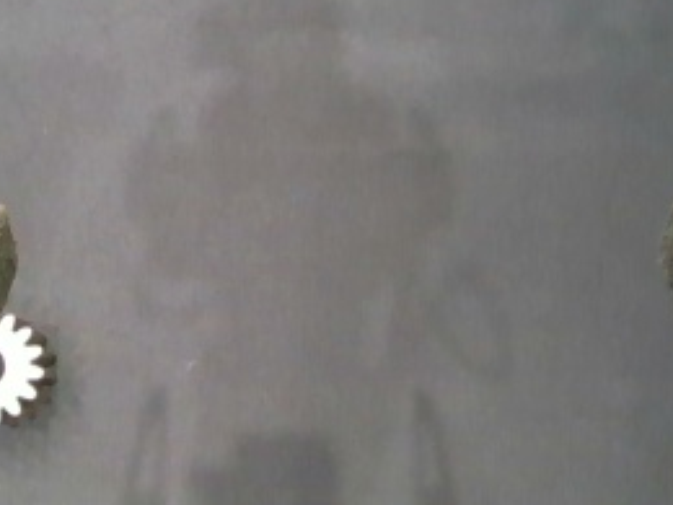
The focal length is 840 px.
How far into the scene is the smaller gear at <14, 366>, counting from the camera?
302 mm
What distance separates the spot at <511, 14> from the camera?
378 mm
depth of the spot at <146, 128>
350 mm
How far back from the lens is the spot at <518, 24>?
377 mm
